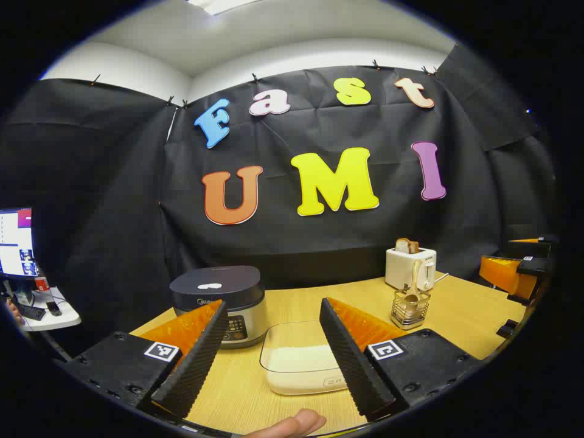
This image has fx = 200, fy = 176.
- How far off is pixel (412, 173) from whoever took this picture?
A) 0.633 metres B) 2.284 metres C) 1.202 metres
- A) 0.633 metres
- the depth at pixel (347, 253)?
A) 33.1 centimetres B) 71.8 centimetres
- B) 71.8 centimetres
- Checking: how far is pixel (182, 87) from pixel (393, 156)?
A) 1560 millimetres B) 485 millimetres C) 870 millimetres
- A) 1560 millimetres
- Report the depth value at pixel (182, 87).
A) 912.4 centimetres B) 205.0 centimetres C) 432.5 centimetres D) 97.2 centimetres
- D) 97.2 centimetres
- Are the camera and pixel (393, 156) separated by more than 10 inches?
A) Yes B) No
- A) Yes
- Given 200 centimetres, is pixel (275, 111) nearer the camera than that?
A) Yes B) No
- A) Yes
